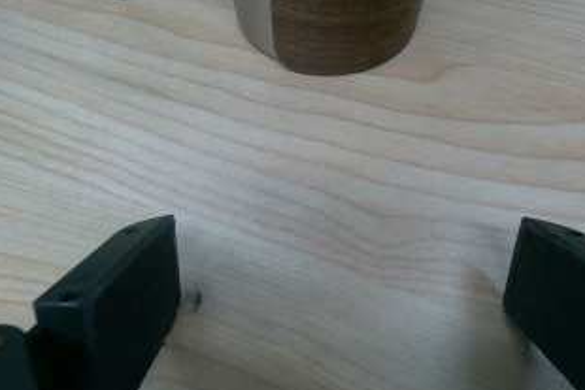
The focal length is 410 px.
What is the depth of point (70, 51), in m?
0.15
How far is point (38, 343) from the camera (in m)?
0.06
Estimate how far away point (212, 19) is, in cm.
15.3
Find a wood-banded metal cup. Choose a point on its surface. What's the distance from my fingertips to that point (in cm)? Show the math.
Where the fingertips would meet: at (333, 246), depth ≈ 11.2 cm
Wood-banded metal cup: at (327, 34), depth ≈ 12.4 cm
Forward = object depth − fingertip depth = 12.4 − 11.2 = 1.2 cm
Right of the fingertips ≈ -0.1 cm
Down from the fingertips ≈ -6.3 cm
Total distance = √(forward² + right² + down²) = √(1.2² + (-0.1)² + (-6.3)²) = 6.4 cm
